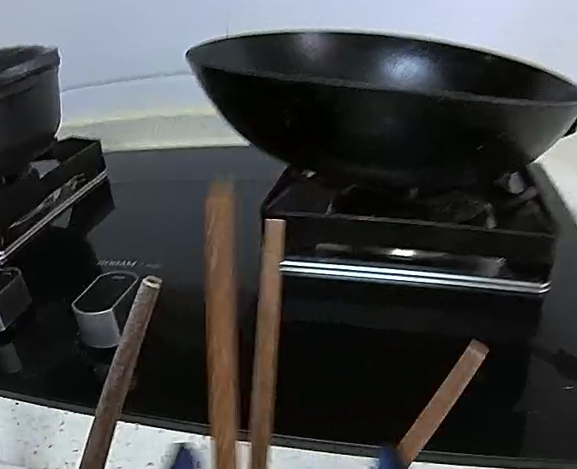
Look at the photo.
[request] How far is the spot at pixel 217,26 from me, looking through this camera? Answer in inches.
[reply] 26.7 inches.
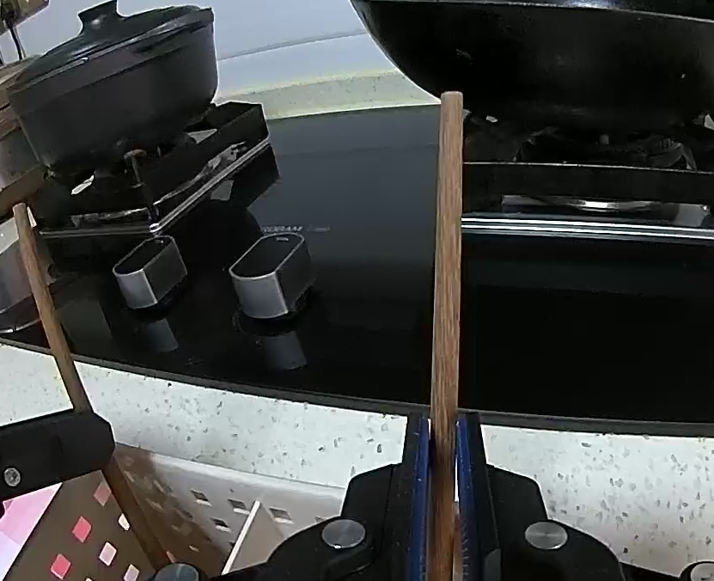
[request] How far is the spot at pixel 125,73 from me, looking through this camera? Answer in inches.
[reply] 16.0 inches.
